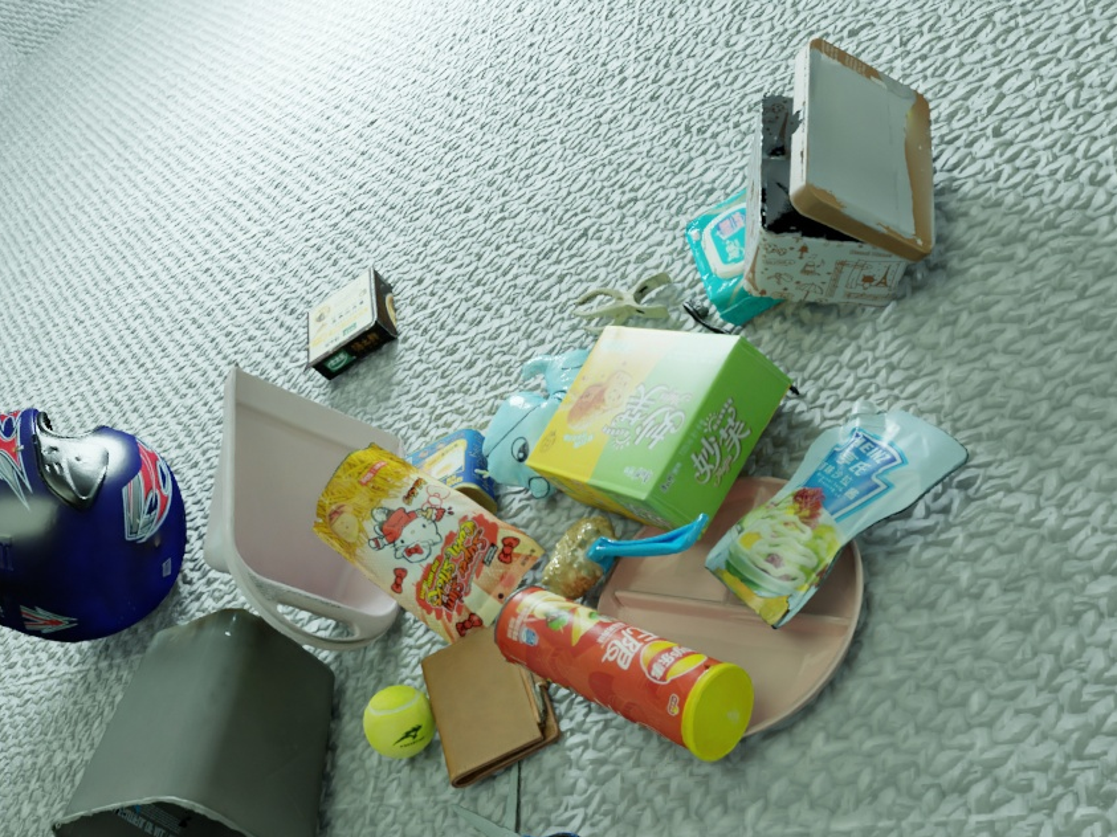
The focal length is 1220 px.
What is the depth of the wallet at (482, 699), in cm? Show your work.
Edge pixels: (455, 641), (512, 764)
Physical size parallel to the image plane ≈ 11.9 cm
Apparent size = sqrt((512 - 455)^2 + (764 - 641)^2) = 136 px
Depth = focal length * physical size / apparent size = 1220 * 11.9 / 136 = 106.8 cm
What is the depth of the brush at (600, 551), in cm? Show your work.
Edge pixels: (545, 588), (704, 513)
Physical size parallel to the image plane ≈ 14.2 cm
Apparent size = sqrt((704 - 545)^2 + (588 - 513)^2) = 176 px
Depth = focal length * physical size / apparent size = 1220 * 14.2 / 176 = 98.4 cm
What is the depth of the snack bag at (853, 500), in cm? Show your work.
Edge pixels: (733, 591), (923, 420)
Physical size parallel to the image plane ≈ 19.3 cm
Apparent size = sqrt((923 - 733)^2 + (591 - 420)^2) = 256 px
Depth = focal length * physical size / apparent size = 1220 * 19.3 / 256 = 92.0 cm
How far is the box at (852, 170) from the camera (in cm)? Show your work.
Edge pixels: (820, 38), (820, 303)
Physical size parallel to the image plane ≈ 22.2 cm
Apparent size = 303 - 38 = 265 px
Depth = focal length * physical size / apparent size = 1220 * 22.2 / 265 = 102.2 cm
